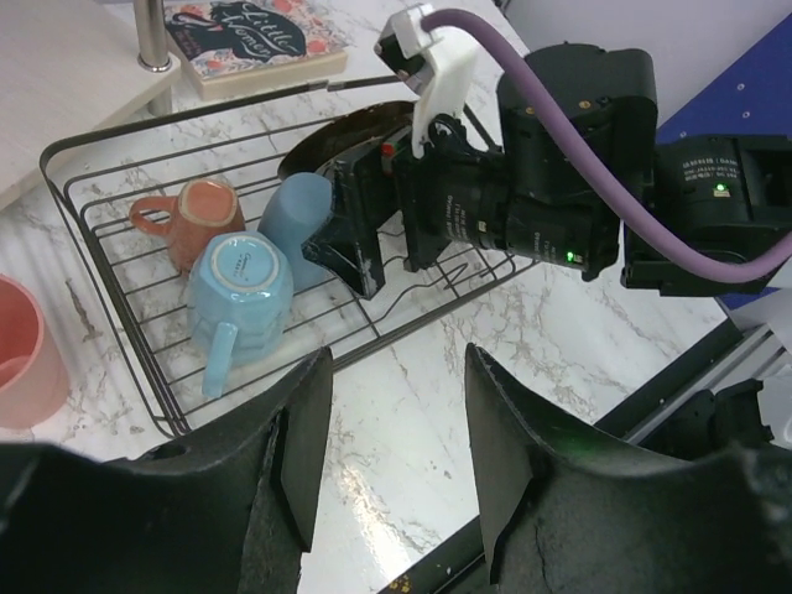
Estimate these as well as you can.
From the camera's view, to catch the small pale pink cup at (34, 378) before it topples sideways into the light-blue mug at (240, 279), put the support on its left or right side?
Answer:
right
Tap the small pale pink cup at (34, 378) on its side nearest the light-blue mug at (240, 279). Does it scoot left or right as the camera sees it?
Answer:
left
